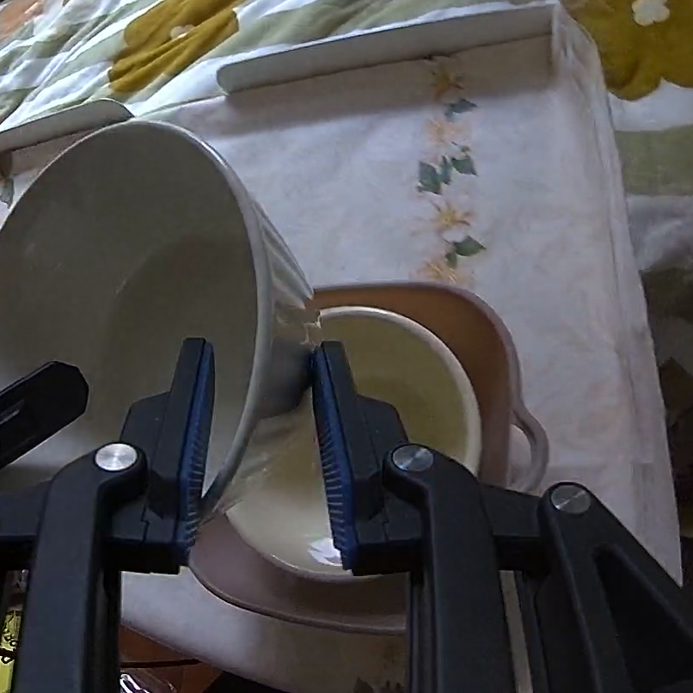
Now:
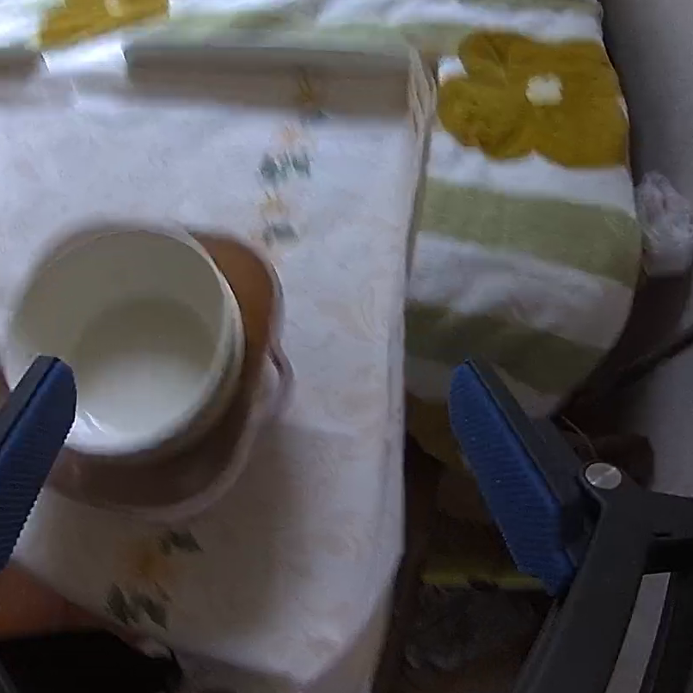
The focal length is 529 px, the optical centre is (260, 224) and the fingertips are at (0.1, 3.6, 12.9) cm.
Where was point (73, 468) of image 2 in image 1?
[290, 583]
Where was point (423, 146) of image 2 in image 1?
[603, 110]
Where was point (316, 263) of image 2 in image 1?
[513, 275]
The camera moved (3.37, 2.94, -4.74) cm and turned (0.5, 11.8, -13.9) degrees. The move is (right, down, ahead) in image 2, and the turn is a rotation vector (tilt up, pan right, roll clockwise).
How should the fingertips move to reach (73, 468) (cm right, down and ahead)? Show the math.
Match in image 1: (290, 583)
Lens distortion: too large to triangulate
Depth by eye ≈ 20.5 cm
Right of the camera ≈ -8.2 cm
Down from the camera ≈ 10.8 cm
Offset = (right, down, depth) − fingertips = (-8.2, 10.8, 20.5) − (0.1, 3.6, 12.9) = (-8.3, 7.2, 7.6) cm
Between the fingers? no
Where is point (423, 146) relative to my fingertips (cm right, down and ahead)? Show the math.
Match in image 1: (603, 110)
Lens distortion: too large to triangulate
Depth by eye ≈ 30.0 cm
Right of the camera ≈ 9.7 cm
Down from the camera ≈ -4.6 cm
Offset = (right, down, depth) − fingertips = (9.7, -4.6, 30.0) − (0.1, 3.6, 12.9) = (9.6, -8.2, 17.1) cm
Between the fingers? no
